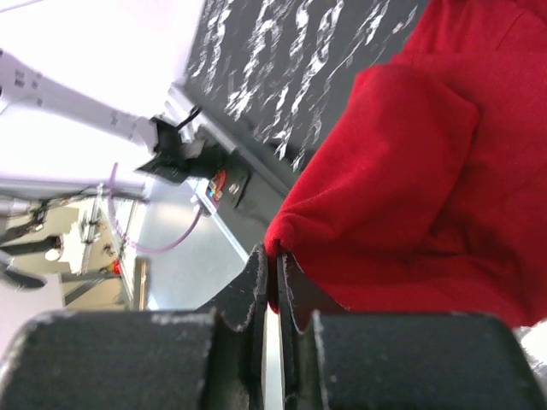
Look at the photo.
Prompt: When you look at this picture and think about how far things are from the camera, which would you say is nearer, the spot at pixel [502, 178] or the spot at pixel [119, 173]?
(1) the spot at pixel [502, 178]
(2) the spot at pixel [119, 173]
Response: 1

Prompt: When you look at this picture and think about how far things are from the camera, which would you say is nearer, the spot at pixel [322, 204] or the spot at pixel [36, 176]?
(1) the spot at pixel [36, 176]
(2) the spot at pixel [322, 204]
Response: 2

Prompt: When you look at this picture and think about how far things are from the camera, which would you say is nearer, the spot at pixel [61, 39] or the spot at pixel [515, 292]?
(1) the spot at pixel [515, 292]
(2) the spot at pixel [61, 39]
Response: 1

